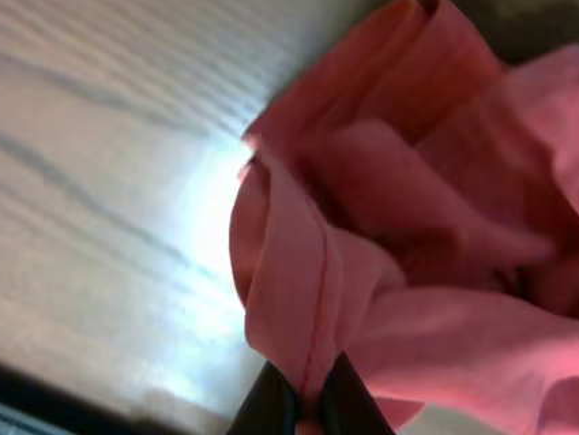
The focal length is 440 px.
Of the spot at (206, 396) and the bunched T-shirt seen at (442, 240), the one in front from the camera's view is the bunched T-shirt seen at (442, 240).
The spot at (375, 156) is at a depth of 19 cm.
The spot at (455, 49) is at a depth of 17 cm.
